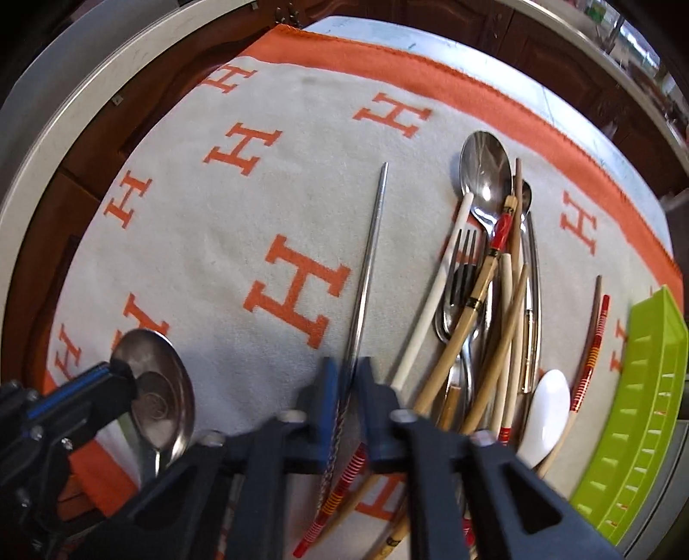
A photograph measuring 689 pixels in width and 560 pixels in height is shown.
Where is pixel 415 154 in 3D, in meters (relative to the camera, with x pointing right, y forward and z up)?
(0.045, 0.146, 0.091)

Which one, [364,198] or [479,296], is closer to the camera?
[479,296]

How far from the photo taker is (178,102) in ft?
0.52

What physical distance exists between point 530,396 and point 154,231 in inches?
9.82

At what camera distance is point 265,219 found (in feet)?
0.45

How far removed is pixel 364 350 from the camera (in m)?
0.12

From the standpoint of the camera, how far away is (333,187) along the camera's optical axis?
0.14m

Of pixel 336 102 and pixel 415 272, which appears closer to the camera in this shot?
pixel 415 272

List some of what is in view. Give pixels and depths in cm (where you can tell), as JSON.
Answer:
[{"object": "orange-and-cream blanket", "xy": [215, 224], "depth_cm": 13.6}, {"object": "lime green plastic tray", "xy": [646, 414]}, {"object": "steel chopstick", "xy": [370, 254], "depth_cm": 13.2}, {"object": "large steel spoon", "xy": [485, 172], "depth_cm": 12.6}, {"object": "fork", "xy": [463, 276], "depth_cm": 12.2}, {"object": "white spoon", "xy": [545, 409], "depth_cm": 10.1}]

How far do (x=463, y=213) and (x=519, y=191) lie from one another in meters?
0.04

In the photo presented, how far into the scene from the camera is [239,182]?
14.2cm

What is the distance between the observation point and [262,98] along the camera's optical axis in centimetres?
15.9

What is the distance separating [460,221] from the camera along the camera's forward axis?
13.2cm

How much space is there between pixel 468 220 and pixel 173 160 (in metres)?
0.21

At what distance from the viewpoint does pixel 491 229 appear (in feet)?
0.43

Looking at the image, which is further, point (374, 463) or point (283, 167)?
point (283, 167)

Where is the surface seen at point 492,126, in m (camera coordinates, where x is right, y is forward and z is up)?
(0.118, 0.153, 0.136)

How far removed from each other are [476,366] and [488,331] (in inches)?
0.73
